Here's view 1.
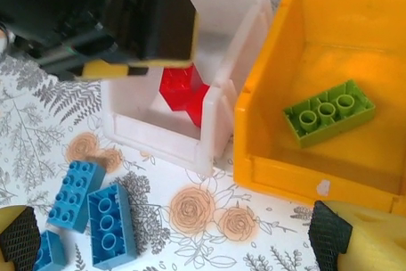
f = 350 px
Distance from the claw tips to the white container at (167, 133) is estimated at 8.1 inches.
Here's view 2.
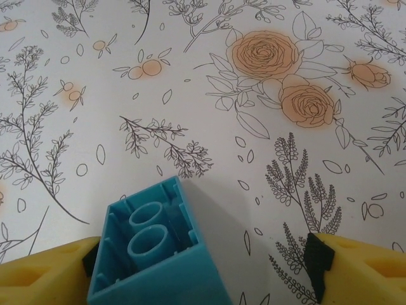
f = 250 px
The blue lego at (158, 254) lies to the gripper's left.
